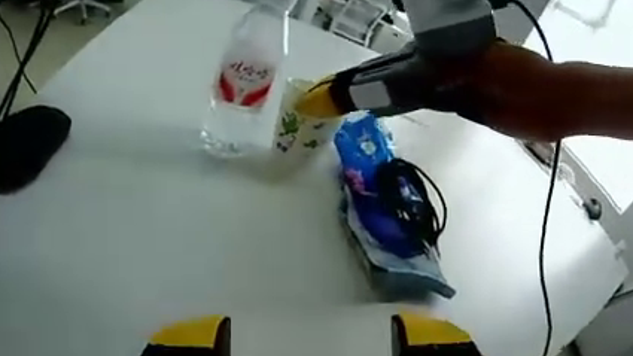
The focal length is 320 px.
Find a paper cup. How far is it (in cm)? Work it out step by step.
Position in the image: (300, 137)
Edge pixels: (277, 120), (332, 134)
Size in the image = sqrt((332 - 277)^2 + (134 - 120)^2) = 57 px
Physical size: about 5.7 cm
Distance from the camera = focal length * physical size / size in the image = 320 * 5.7 / 57 = 32.0 cm
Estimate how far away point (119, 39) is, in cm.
40.6
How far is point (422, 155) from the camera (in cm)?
55.4
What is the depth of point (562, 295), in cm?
41.6
